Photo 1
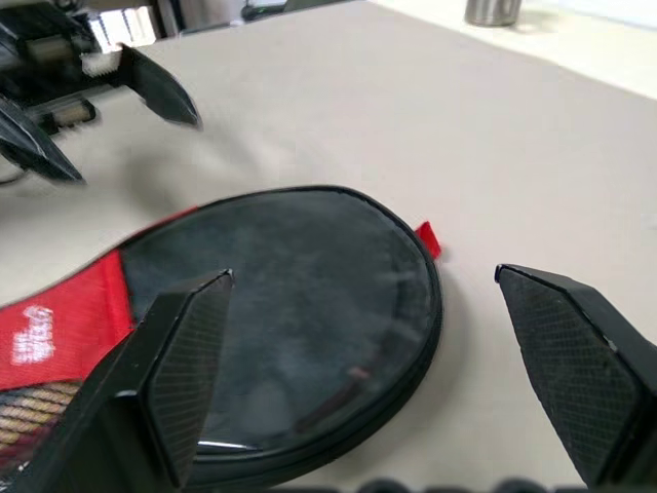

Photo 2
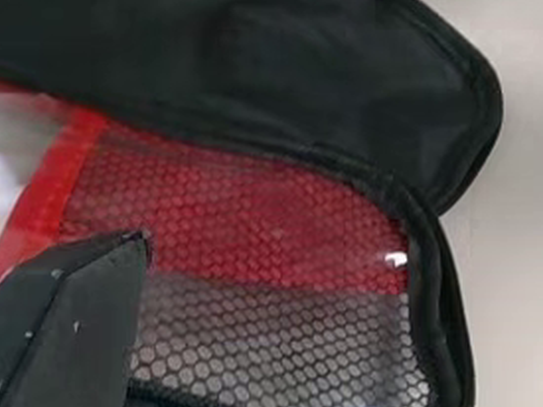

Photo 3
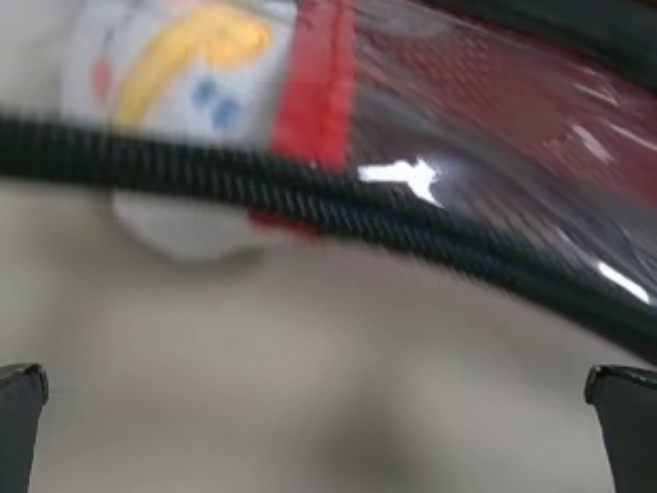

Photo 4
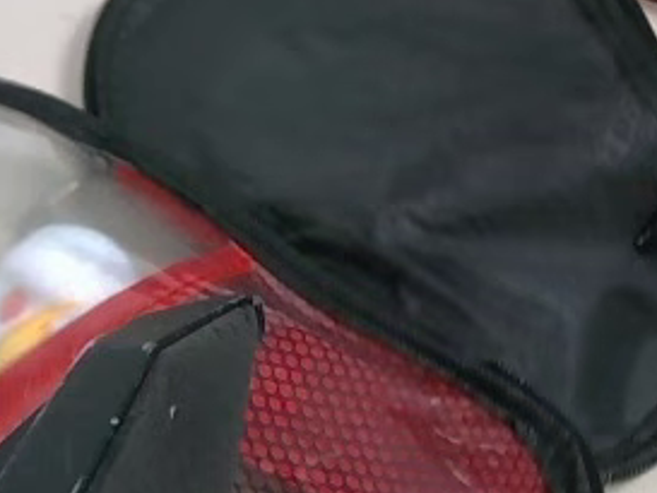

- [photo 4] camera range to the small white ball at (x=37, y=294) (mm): 238
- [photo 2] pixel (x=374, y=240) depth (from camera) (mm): 237
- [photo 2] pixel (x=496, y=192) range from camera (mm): 283
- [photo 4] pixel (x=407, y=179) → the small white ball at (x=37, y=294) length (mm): 119
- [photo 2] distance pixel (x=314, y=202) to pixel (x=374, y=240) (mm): 22
